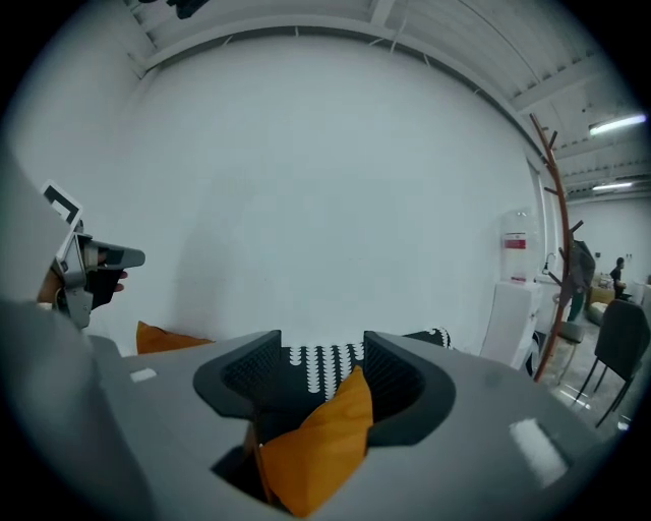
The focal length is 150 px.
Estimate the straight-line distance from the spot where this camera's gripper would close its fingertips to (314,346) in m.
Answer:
0.577

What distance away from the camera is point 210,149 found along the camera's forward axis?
511 mm

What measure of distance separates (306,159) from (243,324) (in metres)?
0.724

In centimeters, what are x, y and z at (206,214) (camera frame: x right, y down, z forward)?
(-48.6, -18.7, 53.0)

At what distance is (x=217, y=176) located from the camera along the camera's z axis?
0.525m

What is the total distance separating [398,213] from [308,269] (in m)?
0.442

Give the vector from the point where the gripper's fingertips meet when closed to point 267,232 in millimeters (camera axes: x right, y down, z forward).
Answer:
(-214, -156, 454)

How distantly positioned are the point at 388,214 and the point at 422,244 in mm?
216

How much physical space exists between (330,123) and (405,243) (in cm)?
63.3

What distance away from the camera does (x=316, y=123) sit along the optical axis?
555mm

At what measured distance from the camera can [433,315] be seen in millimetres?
653

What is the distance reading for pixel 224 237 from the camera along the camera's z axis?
0.544 meters

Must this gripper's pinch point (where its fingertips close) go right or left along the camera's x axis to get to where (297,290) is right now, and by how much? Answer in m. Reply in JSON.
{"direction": "left", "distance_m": 0.100}

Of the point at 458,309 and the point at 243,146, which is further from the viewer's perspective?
the point at 458,309

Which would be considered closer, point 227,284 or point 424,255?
point 227,284

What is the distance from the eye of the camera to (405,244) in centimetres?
61.8

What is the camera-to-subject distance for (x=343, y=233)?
0.589m

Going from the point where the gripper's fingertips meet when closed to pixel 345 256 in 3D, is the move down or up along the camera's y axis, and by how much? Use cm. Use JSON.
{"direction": "up", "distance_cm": 6.3}

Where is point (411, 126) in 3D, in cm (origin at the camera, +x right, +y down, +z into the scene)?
(45.4, -70.1, 60.0)

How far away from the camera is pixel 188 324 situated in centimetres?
54.3

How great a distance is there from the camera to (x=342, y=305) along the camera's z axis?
0.603 m

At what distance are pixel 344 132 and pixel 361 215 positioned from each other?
0.391 m

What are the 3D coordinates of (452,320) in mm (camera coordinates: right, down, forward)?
(691, 330, 670)

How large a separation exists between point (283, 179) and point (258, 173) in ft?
0.348
